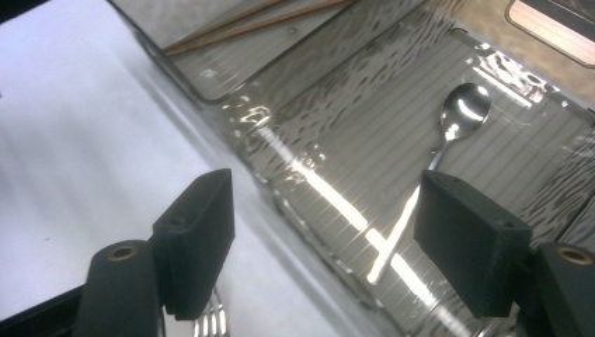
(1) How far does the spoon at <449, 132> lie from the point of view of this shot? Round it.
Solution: 25 cm.
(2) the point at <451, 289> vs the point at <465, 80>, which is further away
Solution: The point at <465, 80>.
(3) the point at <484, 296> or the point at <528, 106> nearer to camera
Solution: The point at <484, 296>.
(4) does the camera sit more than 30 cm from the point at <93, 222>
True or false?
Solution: False.
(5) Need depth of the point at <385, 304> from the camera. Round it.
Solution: 21 cm.
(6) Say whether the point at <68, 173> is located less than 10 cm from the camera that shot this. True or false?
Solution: False.
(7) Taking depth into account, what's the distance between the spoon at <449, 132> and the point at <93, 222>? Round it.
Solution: 30 cm.
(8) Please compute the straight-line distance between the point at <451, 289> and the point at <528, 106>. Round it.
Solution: 18 cm.
